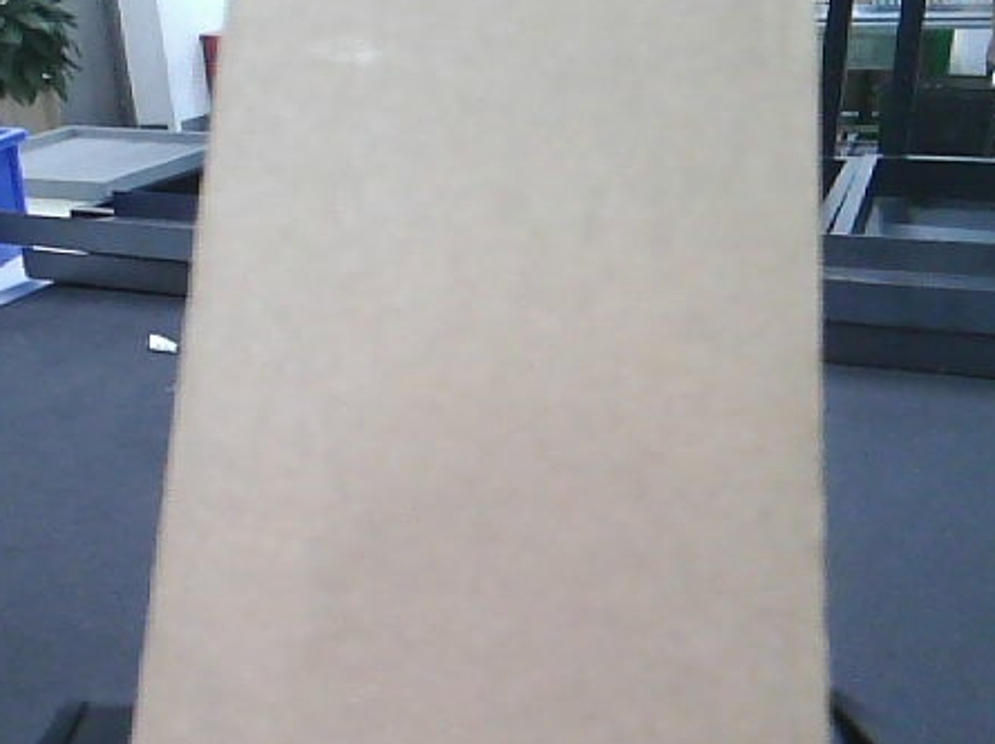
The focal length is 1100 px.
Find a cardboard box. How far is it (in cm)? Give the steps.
Pixel: (484, 526)
Endpoints: (164, 504), (823, 504)
Apparent size = 823 - 164 = 659 px
Physical size: about 4.9 cm
Distance from the camera = focal length * physical size / apparent size = 1100 * 4.9 / 659 = 8.2 cm
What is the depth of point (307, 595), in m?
0.082
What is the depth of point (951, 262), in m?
1.124
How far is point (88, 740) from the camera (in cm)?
10.3
